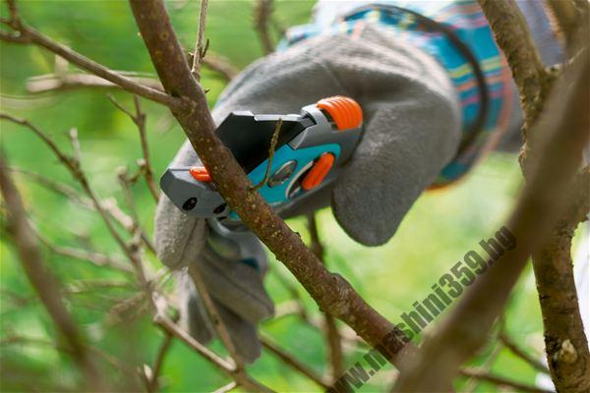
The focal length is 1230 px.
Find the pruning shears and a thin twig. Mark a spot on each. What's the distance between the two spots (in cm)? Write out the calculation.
Pruning shears: at (288, 164), depth ≈ 63.5 cm
Thin twig: at (327, 317), depth ≈ 80.1 cm
Offset in the image plane ≈ 9.8 cm
Depth offset = 80.1 − 63.5 = 16.6 cm
Distance = √(offset in the image plane² + depth offset²) = √(9.8² + 16.6²) = 19.3 cm
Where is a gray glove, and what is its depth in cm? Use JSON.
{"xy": [383, 147], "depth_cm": 69.8}
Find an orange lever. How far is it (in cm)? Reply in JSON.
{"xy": [342, 111], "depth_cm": 67.2}
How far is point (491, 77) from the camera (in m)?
0.856
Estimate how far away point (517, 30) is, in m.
0.602
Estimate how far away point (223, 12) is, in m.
1.057
